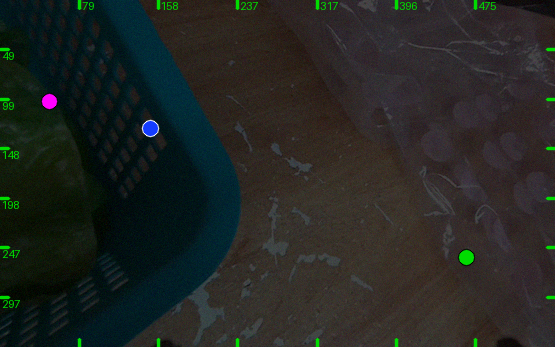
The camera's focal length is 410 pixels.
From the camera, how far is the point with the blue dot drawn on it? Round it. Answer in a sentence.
I'd say 18 centimetres.
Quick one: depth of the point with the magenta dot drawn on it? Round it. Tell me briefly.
Looks like 15 centimetres.
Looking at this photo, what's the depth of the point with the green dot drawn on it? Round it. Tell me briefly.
Somewhere near 32 centimetres.
